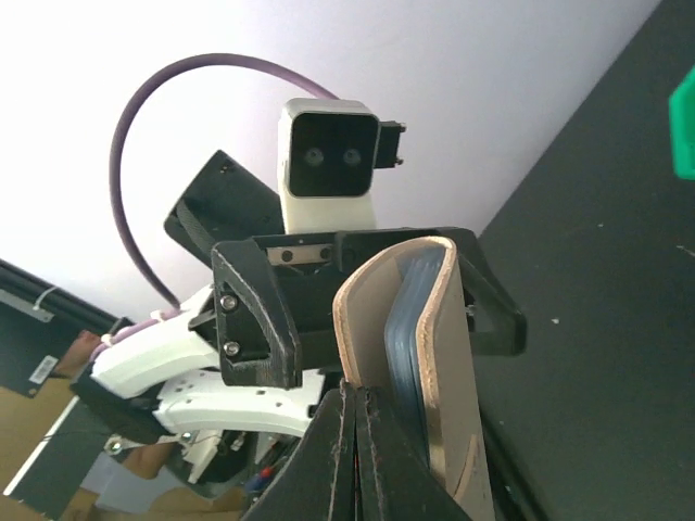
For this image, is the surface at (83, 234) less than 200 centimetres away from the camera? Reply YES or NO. YES.
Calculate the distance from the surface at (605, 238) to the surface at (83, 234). 722 millimetres.
